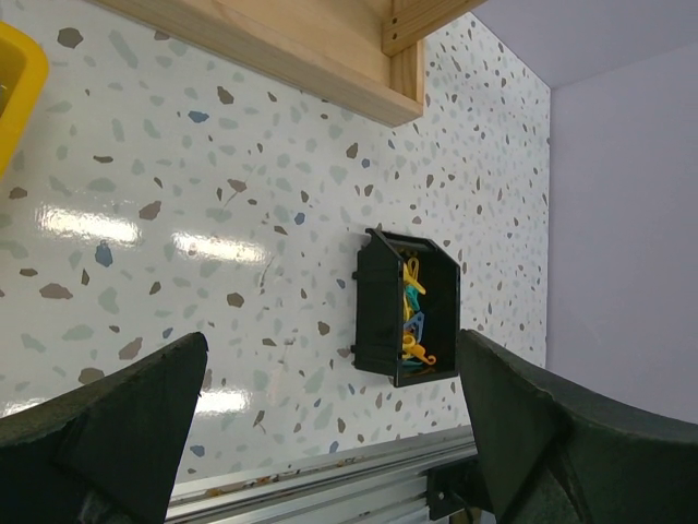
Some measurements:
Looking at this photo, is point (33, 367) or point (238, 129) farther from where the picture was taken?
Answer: Point (238, 129).
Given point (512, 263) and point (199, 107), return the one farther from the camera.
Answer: Point (512, 263).
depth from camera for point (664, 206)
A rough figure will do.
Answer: 0.78 m.
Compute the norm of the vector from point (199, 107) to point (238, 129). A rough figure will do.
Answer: 0.04 m.
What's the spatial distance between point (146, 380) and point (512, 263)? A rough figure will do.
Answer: 0.78 m.
